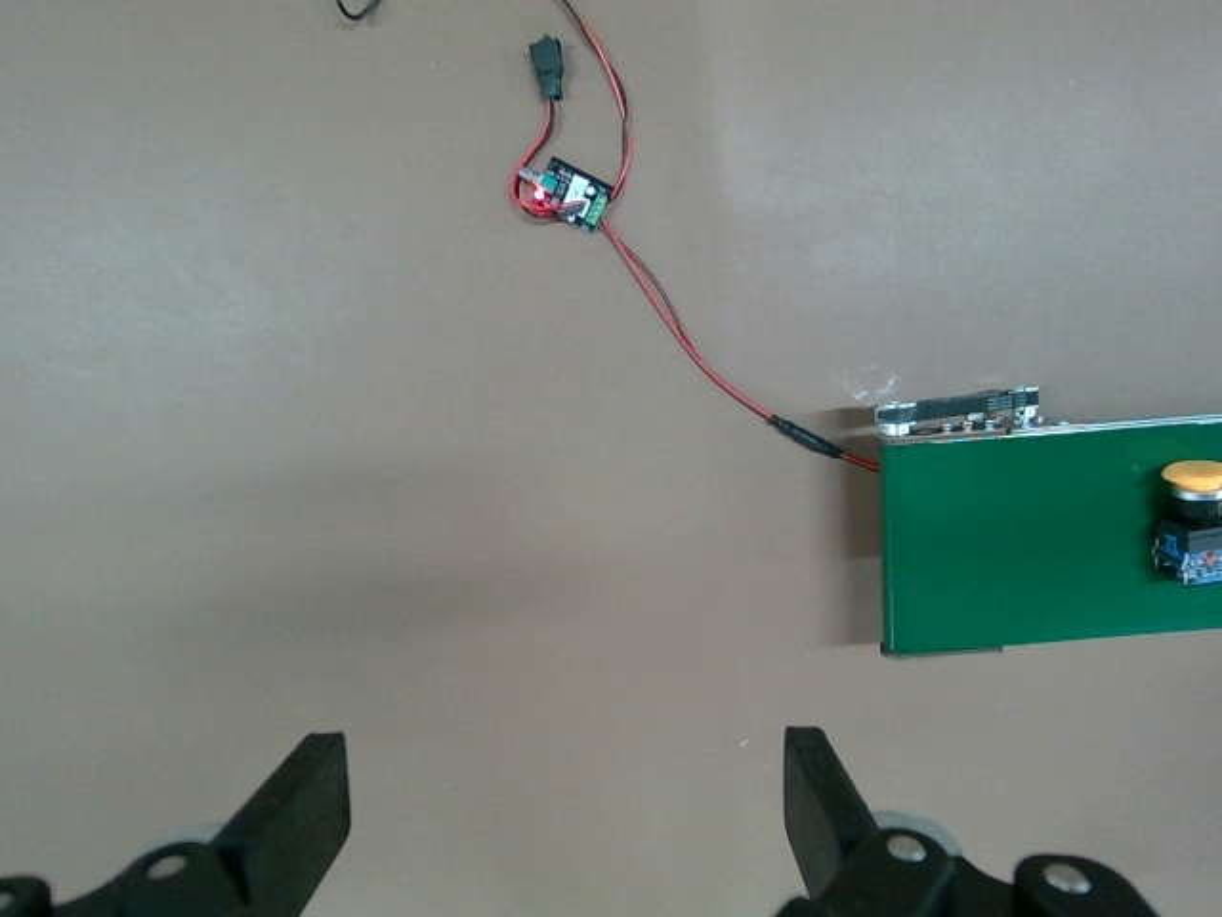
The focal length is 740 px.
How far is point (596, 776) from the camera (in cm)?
60.9
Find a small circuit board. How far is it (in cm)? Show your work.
Location: (579, 195)
Edges: (535, 177), (603, 211)
Apparent size = sqrt((603 - 535)^2 + (211 - 177)^2) = 76 px
Real size: about 5.3 cm
Depth = focal length * real size / apparent size = 740 * 5.3 / 76 = 51.6 cm
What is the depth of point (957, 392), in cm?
55.0
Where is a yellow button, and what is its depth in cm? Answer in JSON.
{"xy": [1190, 476], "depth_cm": 47.7}
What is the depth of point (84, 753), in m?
0.608
